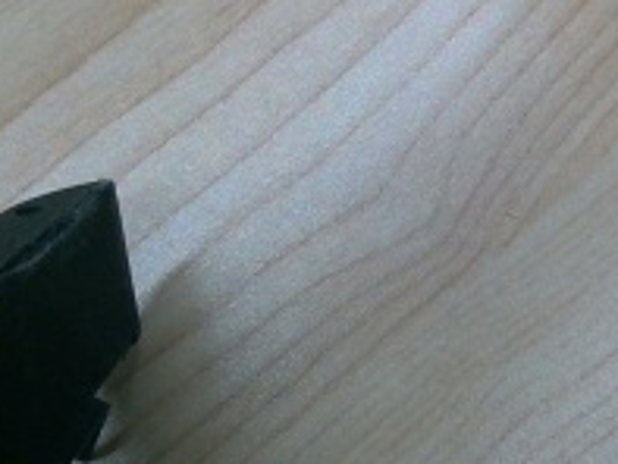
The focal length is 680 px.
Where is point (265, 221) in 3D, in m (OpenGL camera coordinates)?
(-0.006, 0.002, -0.104)

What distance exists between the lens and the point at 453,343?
9.3 cm

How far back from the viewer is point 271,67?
11.4 cm

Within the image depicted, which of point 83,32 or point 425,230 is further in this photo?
point 83,32

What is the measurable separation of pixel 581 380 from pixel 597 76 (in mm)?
50

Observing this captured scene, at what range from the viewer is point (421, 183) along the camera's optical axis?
10.2cm

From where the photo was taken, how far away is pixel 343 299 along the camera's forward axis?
97 millimetres

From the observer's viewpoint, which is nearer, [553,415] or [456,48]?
[553,415]

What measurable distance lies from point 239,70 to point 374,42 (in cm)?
2.3

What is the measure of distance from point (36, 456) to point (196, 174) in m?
0.049

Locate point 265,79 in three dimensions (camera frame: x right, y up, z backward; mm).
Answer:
(-7, 25, -113)

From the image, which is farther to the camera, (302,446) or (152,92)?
(152,92)

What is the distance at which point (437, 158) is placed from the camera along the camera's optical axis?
4.08 inches

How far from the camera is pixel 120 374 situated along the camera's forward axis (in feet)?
0.322

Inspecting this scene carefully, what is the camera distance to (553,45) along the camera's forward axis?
108 mm

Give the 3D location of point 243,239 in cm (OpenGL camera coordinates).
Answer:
(-0.9, -0.1, -10.3)

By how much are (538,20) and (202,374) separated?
0.078m

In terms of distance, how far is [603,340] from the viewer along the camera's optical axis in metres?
0.090

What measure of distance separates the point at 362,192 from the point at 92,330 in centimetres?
4.3

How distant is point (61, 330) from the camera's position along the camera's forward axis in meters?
0.076
